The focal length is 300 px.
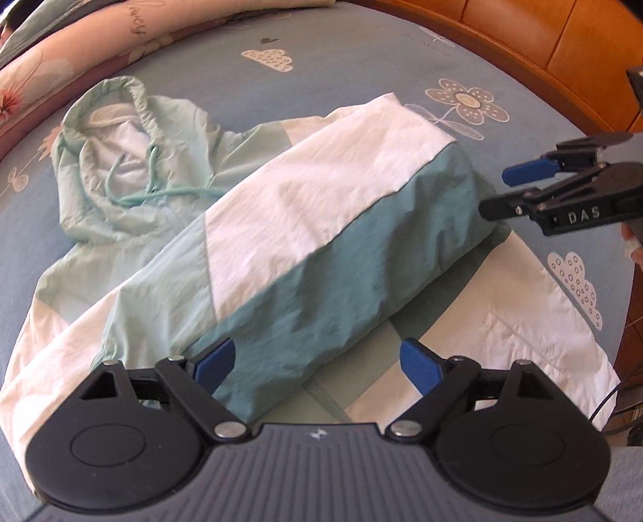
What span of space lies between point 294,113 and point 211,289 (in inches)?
11.09

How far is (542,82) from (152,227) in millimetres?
857

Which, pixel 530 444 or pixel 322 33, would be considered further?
pixel 322 33

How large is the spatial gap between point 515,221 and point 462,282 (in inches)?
5.39

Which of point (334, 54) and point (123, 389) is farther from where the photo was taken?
point (334, 54)

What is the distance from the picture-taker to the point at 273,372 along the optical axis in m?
0.195

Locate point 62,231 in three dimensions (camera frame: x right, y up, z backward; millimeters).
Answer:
(-313, 48, -264)

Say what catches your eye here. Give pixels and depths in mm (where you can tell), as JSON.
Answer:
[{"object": "pocket", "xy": [514, 333], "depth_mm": 243}, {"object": "drawstring", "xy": [160, 192], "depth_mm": 267}, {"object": "jacket", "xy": [305, 224]}]

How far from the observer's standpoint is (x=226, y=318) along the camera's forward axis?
19.0 centimetres

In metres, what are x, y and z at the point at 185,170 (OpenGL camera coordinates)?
(-0.139, 0.105, -0.279)

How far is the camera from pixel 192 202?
0.893ft

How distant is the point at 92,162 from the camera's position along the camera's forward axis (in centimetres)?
28.6

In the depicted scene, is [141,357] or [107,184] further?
[107,184]

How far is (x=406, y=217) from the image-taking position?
0.221m

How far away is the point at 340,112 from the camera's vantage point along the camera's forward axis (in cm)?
34.0

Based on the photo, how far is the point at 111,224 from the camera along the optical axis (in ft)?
0.822

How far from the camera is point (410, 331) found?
240 millimetres

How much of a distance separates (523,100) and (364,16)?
0.496 m
